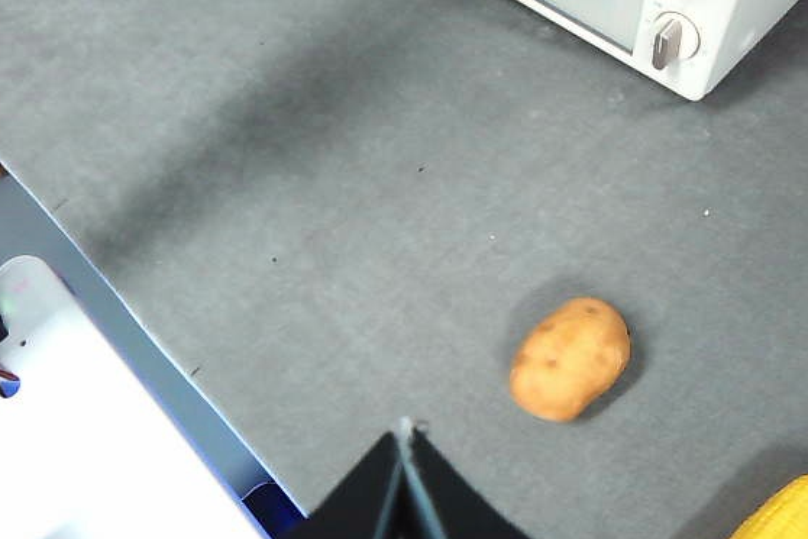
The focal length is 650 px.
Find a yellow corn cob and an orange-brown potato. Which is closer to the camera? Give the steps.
Yellow corn cob: at (775, 533), depth ≈ 37.8 cm
Orange-brown potato: at (571, 357), depth ≈ 41.7 cm
Compare the depths: 37.8 < 41.7
Answer: yellow corn cob
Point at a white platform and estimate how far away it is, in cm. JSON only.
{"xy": [61, 452], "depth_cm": 50.5}
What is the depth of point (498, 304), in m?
0.499
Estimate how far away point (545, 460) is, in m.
0.453
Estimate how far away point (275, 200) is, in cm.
56.2
